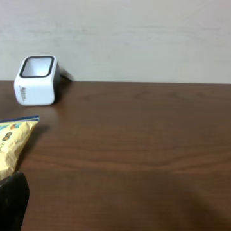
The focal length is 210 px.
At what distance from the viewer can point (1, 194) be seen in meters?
0.078

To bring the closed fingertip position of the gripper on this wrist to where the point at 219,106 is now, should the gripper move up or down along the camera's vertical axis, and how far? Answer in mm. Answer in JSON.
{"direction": "up", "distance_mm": 54}

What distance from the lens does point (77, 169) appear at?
1.053ft

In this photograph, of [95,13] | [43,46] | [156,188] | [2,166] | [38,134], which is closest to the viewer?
[156,188]

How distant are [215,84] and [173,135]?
28.5 cm

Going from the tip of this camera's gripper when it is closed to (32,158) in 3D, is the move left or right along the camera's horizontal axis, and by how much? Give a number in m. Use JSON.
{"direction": "left", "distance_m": 0.141}

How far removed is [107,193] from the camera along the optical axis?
0.281 metres

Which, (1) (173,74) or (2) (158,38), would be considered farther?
(1) (173,74)

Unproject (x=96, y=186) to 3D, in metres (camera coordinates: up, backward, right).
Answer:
(-0.099, -0.293, -0.026)

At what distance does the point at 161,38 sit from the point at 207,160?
1.093ft

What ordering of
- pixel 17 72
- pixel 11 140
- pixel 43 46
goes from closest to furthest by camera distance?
pixel 11 140, pixel 43 46, pixel 17 72

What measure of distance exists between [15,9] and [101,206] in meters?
0.504

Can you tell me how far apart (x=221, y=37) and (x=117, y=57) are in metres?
0.269

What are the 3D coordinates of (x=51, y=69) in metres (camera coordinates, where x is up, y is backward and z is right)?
(0.105, -0.488, -0.147)

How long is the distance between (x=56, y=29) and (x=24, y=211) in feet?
1.719

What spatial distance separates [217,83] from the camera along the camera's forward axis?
57.0 cm

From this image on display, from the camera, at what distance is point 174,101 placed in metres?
0.492

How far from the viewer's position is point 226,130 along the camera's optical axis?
0.387 meters

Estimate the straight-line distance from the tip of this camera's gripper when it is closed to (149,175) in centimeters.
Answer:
22.1

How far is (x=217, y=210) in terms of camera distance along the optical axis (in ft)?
0.820

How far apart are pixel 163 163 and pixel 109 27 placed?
36.7cm

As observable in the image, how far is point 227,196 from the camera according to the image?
266mm

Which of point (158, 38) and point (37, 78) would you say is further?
point (158, 38)

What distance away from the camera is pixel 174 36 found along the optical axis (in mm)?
515

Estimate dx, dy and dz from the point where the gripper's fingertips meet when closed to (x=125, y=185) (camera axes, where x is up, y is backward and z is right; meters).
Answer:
(-0.064, -0.196, 0.008)

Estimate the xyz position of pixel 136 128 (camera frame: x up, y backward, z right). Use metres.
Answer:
(-0.025, -0.408, 0.043)

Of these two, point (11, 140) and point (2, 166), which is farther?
point (11, 140)
